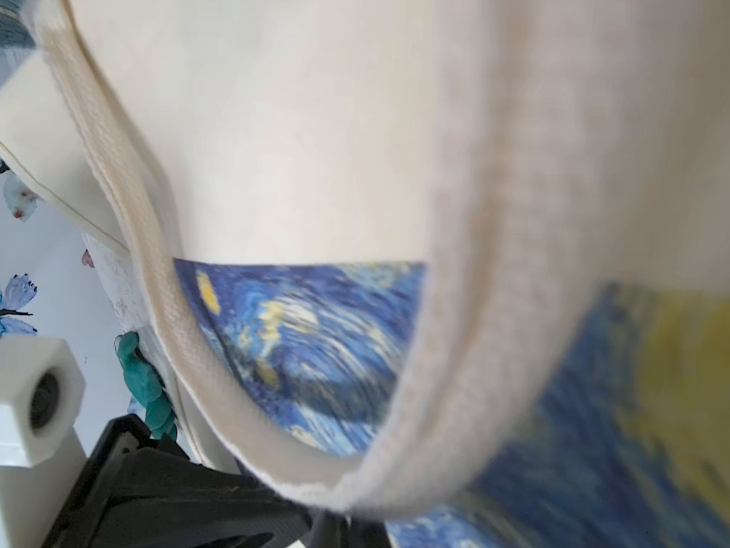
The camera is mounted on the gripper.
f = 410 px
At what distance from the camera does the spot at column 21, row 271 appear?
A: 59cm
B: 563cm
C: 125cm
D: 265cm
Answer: A: 59cm
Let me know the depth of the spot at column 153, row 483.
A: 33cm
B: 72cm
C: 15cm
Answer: C: 15cm
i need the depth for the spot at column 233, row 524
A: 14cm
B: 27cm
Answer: A: 14cm
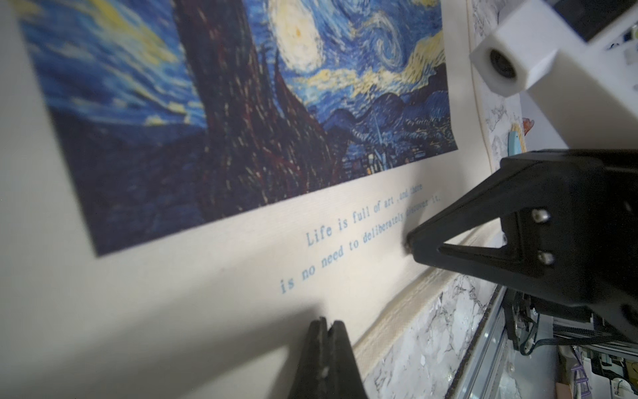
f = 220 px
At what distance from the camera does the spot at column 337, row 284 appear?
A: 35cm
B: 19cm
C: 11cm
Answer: C: 11cm
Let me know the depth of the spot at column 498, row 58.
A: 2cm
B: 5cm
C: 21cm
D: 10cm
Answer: D: 10cm
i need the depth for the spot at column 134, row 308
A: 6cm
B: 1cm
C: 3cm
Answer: A: 6cm
